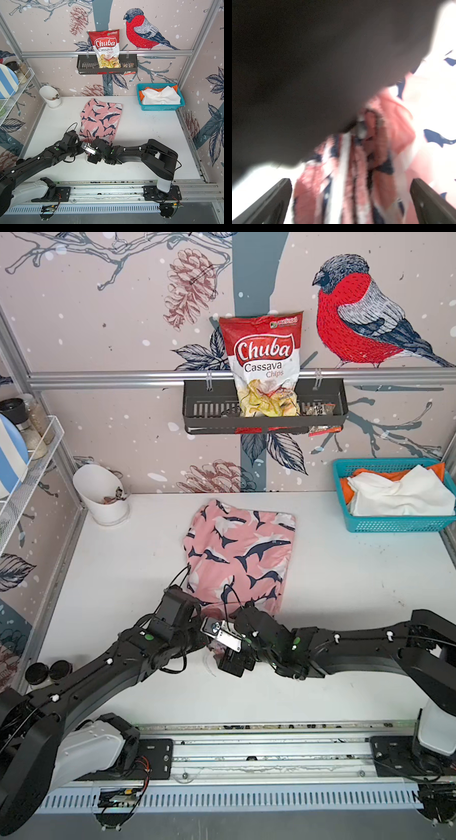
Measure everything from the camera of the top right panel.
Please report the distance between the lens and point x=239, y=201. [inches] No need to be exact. Point x=239, y=201 sits about 5 inches away.
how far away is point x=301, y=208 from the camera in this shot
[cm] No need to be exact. Roughly 8 centimetres.
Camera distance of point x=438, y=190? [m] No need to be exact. Roughly 0.16 metres from the viewpoint.
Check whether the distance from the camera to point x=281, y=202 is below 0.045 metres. No.
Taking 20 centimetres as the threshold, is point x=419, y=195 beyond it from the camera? No.
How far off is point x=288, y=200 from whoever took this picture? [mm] 95 millimetres or so.
